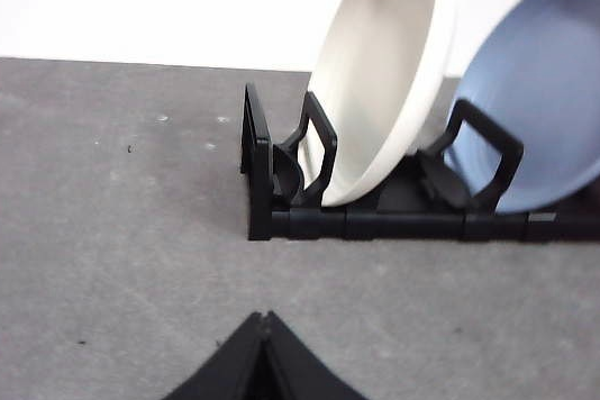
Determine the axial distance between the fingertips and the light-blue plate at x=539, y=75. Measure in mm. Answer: That'd be 341 mm.
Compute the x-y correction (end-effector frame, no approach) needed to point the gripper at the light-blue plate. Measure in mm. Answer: You'd go 231 mm right and 38 mm up.
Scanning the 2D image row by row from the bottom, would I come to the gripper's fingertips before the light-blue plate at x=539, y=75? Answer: Yes.
